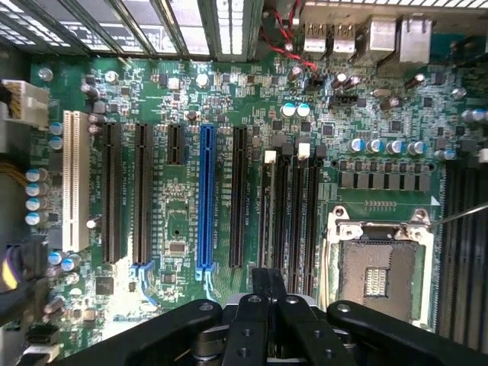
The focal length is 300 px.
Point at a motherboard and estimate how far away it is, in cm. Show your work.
Position in the image: (199, 173)
Edge pixels: (43, 207), (443, 201)
Span in pixels = sqrt((443 - 43)^2 + (207 - 201)^2) = 400 px
Actual span: about 26.6 cm
Depth = focal length * actual span / span in pixels = 300 * 26.6 / 400 = 19.9 cm
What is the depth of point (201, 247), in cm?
19.2
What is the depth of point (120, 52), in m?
0.187
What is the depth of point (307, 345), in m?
0.078
